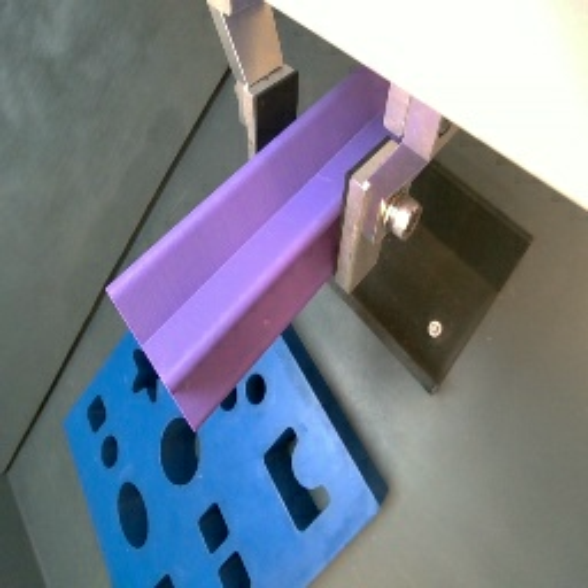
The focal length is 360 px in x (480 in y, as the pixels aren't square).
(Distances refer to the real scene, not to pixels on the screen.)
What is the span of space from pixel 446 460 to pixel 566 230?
15.7cm

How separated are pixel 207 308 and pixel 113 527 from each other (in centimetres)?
29.7

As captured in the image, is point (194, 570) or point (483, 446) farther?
point (194, 570)

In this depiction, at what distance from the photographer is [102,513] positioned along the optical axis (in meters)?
0.333

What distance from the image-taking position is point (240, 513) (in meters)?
0.281

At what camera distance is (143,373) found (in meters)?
0.344

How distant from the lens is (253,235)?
12.4cm

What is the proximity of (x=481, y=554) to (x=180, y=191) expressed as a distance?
38.3 cm

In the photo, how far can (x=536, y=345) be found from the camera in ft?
0.861

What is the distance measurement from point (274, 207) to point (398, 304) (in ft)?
0.649

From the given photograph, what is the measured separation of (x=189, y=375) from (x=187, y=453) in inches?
10.49

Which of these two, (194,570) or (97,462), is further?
(97,462)

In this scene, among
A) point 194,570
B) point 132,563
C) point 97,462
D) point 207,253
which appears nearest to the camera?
point 207,253

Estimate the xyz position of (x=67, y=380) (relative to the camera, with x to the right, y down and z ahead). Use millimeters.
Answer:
(-273, 78, 443)

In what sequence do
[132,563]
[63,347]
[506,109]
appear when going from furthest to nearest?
[63,347] → [132,563] → [506,109]

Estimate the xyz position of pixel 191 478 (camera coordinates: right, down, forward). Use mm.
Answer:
(-87, 124, 325)

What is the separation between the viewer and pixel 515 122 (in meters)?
0.061

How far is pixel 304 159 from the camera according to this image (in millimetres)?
131

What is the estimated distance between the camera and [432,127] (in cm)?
10.2

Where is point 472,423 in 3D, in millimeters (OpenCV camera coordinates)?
(141, 73, 272)

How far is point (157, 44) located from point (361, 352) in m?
0.318

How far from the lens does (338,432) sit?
265mm

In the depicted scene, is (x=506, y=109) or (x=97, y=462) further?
(x=97, y=462)
